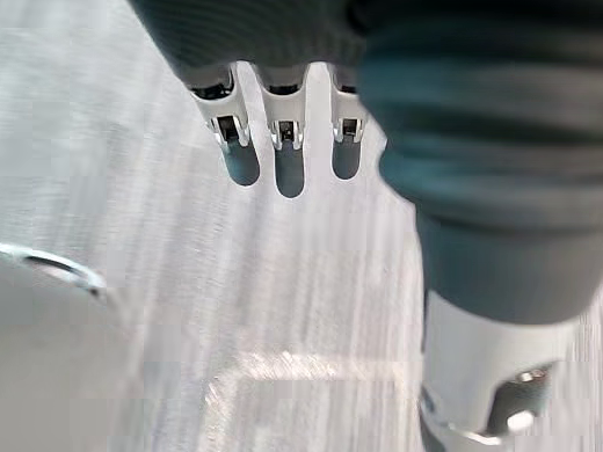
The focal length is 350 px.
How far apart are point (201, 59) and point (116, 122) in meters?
0.487

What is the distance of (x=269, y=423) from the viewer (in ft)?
1.759

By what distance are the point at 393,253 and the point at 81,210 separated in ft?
1.814

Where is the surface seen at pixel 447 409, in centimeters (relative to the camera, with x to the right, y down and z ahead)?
(3.0, 3.7, 6.9)

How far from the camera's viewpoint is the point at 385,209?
72.8 cm

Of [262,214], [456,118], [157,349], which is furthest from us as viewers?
[262,214]

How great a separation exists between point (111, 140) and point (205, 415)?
403mm

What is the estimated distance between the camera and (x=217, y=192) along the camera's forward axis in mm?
540

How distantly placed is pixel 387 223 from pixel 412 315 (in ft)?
0.668

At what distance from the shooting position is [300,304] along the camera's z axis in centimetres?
59.4

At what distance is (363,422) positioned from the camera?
24.69 inches

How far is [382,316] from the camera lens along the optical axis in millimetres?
684

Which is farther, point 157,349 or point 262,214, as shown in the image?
point 262,214

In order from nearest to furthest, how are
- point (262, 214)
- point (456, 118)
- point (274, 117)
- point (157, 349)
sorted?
point (456, 118), point (274, 117), point (157, 349), point (262, 214)

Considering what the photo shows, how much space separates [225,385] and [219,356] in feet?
0.145

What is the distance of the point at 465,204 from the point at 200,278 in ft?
1.637

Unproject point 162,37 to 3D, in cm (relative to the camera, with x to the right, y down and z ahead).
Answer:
(-2.3, -3.2, 6.1)

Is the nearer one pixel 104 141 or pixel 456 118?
pixel 456 118

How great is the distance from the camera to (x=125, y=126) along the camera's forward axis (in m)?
0.484

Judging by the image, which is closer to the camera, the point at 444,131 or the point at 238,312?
the point at 444,131

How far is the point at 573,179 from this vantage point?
0.143 ft

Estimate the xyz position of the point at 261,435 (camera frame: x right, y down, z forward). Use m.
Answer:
(-0.061, 0.325, 0.527)

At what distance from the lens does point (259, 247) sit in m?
0.567
